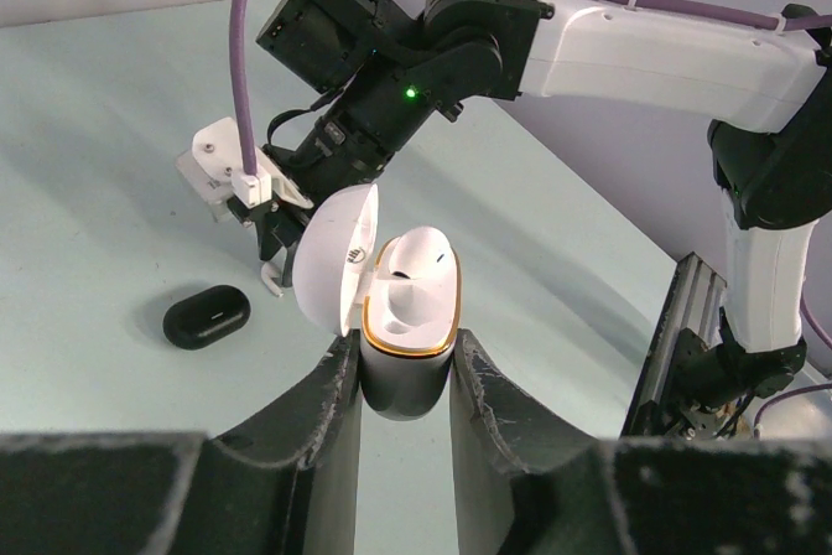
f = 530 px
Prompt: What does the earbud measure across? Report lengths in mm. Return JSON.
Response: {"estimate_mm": 13}

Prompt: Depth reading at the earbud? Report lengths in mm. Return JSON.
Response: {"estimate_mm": 138}

